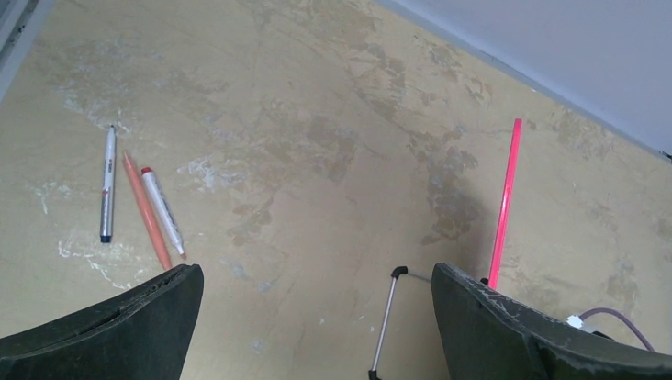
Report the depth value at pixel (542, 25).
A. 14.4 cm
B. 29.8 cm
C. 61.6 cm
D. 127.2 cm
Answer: C
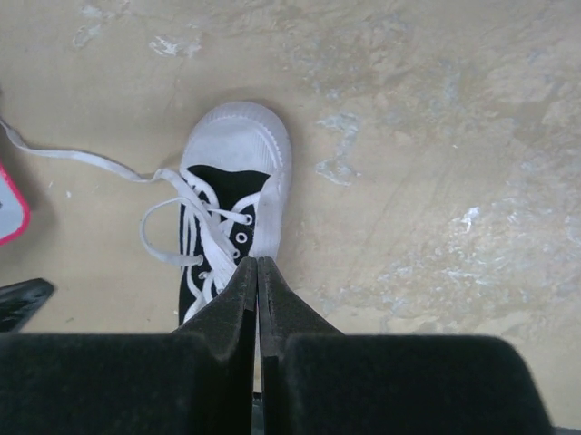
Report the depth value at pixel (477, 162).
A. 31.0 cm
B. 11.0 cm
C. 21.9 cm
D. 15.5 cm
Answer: A
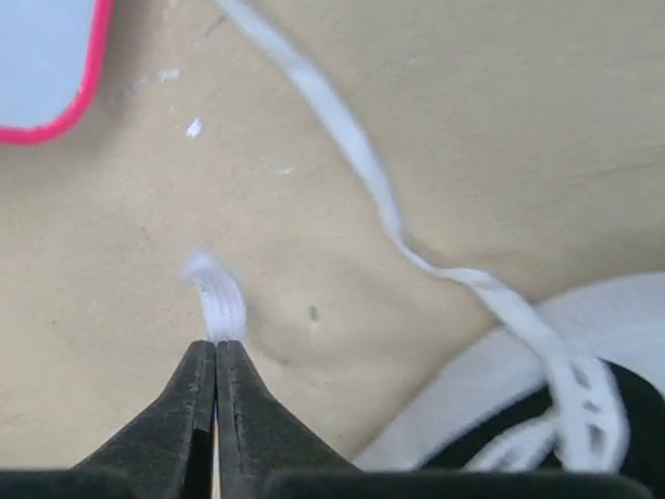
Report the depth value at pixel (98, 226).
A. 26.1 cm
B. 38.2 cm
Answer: A
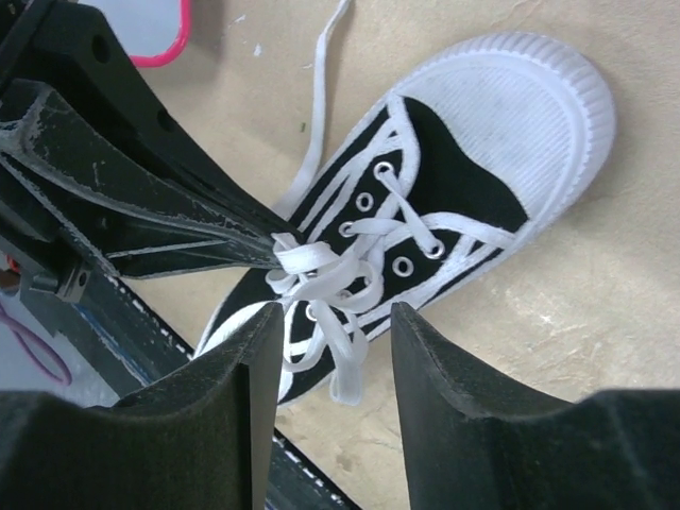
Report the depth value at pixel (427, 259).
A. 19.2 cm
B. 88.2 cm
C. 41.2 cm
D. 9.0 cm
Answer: A
